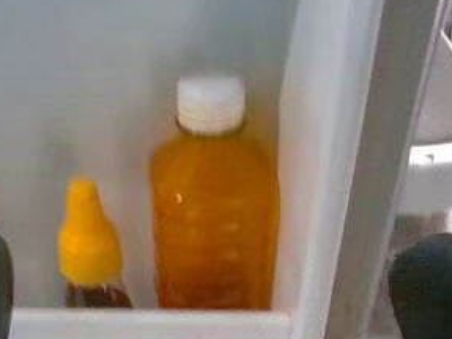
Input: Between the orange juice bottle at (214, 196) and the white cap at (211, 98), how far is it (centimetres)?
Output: 4 cm
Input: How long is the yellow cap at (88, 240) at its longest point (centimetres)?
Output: 5 cm
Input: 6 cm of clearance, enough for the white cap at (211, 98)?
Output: Yes
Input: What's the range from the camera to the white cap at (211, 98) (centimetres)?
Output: 27 cm
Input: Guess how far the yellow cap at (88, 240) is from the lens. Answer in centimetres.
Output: 31 cm
